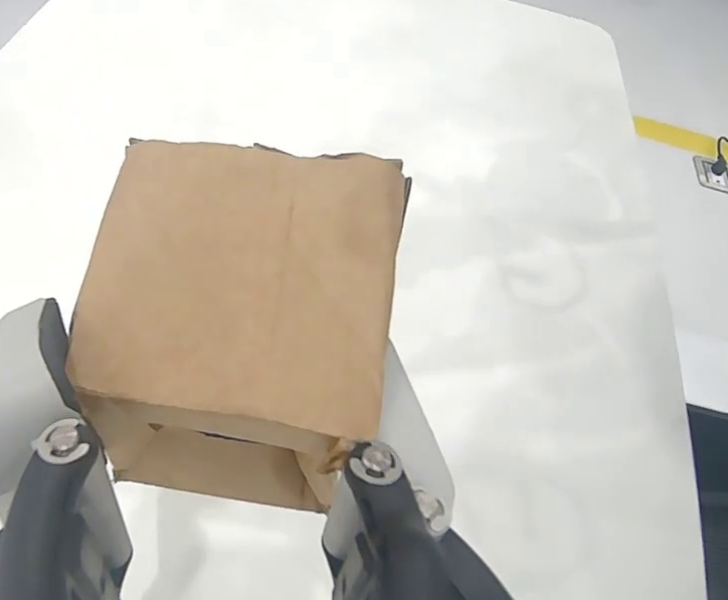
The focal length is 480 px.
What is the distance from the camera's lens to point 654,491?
1.036 ft

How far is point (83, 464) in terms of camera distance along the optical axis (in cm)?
7.7

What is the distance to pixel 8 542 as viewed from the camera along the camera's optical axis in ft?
0.193

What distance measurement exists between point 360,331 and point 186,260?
44 millimetres

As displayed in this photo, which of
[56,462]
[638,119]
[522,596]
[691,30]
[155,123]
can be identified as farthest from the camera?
[691,30]

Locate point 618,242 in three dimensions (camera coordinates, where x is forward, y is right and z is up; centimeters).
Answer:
(43.4, 19.1, 4.3)

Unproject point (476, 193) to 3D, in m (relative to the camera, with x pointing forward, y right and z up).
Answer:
(0.426, 0.086, 0.083)

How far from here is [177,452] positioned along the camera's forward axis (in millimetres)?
125

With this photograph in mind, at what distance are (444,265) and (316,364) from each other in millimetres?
279

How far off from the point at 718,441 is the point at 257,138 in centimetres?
65.9

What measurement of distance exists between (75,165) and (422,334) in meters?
0.288

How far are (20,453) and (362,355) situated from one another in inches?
2.93

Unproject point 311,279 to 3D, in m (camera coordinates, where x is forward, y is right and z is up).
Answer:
(0.115, -0.012, 0.005)

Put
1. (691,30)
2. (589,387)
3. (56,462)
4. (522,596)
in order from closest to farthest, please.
(56,462) → (522,596) → (589,387) → (691,30)

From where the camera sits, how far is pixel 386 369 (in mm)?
120

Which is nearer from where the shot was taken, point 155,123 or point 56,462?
point 56,462

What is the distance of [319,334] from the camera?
0.355ft

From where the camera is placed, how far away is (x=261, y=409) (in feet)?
0.314

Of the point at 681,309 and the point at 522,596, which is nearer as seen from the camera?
the point at 522,596

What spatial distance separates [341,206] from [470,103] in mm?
410

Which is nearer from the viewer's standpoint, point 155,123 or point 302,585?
point 302,585

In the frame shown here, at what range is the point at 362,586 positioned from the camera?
79mm

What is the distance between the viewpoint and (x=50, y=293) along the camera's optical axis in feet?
0.895
